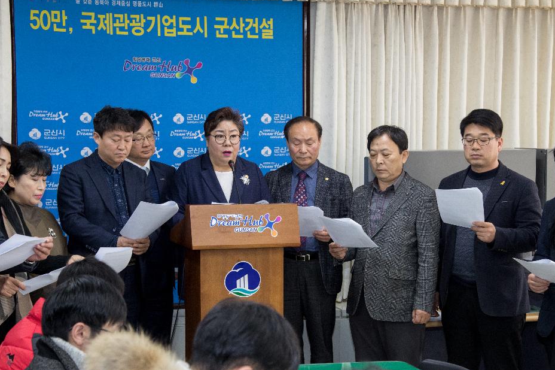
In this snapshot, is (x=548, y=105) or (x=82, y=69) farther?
(x=548, y=105)

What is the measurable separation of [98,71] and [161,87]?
1.65 feet

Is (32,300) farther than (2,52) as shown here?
No

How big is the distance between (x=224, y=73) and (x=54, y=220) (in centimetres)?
236

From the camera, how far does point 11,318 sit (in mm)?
3426

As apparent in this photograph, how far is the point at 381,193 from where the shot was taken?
12.4ft

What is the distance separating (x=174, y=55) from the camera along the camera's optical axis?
18.3 feet

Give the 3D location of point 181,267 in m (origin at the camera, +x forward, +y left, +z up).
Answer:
(4.03, 0.57, -0.49)

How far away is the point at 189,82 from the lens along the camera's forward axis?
18.4 feet

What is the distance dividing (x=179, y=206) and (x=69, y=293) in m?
2.03

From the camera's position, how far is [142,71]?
5.51m

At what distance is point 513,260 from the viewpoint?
360 centimetres

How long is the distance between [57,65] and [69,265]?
3.49m

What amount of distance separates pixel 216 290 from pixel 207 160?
3.19ft

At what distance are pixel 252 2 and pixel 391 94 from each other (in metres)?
1.41

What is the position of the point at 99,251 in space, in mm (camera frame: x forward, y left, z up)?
(2985, 780, -292)

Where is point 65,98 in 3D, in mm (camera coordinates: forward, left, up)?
(5334, 1648, 672)

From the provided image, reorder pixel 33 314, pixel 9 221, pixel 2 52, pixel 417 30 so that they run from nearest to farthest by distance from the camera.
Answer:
pixel 33 314, pixel 9 221, pixel 2 52, pixel 417 30

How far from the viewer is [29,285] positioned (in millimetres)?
3003

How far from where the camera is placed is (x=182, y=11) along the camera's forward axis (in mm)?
5565

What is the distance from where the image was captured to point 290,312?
12.7ft

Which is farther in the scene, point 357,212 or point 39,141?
point 39,141

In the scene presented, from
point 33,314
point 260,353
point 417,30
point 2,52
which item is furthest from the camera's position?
point 417,30
